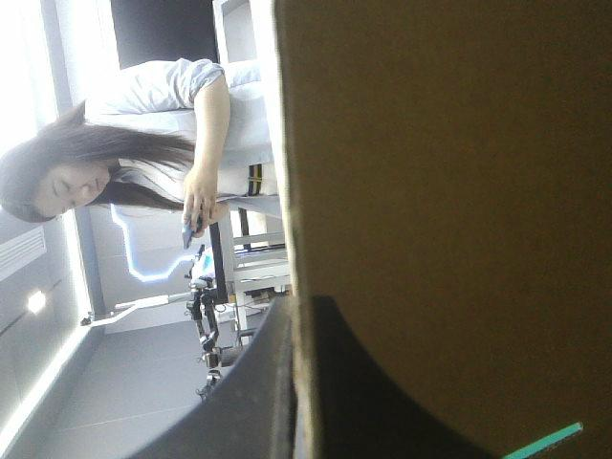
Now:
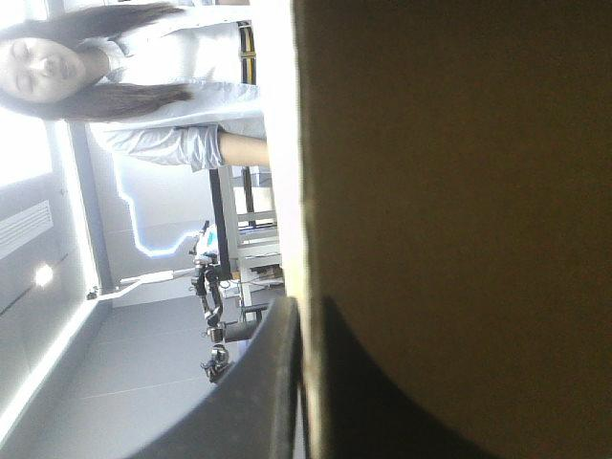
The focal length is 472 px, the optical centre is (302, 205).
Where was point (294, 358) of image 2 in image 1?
on the gripper
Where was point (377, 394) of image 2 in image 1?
on the gripper
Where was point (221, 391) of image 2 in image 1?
on the gripper
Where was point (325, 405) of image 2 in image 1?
on the gripper
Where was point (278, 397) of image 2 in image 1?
on the gripper
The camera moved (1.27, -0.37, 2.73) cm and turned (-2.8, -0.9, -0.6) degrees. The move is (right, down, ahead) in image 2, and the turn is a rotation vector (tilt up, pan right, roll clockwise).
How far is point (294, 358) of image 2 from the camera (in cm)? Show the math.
Match in image 1: it moves with the camera, so can't triangulate
Depth by eye ≈ 9.1 cm
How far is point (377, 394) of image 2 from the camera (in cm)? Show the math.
Match in image 1: it moves with the camera, so can't triangulate
Depth by eye ≈ 7.5 cm
